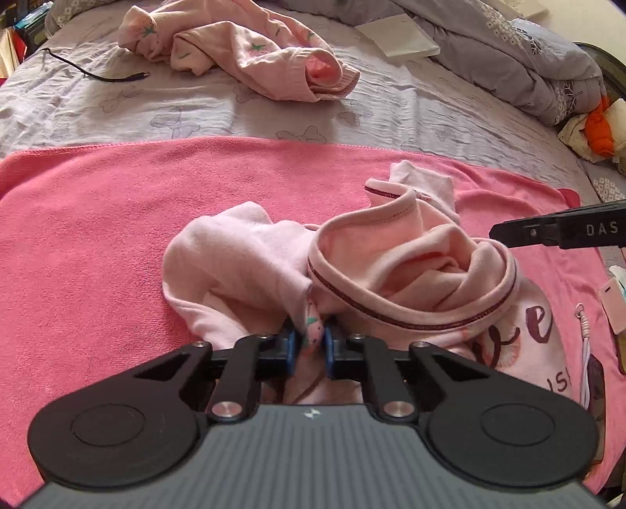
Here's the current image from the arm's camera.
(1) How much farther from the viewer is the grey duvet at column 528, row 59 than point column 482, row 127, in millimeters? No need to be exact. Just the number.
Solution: 71
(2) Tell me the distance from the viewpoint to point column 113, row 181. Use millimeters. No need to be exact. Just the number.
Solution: 188
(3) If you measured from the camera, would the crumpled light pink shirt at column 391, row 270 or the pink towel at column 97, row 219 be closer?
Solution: crumpled light pink shirt
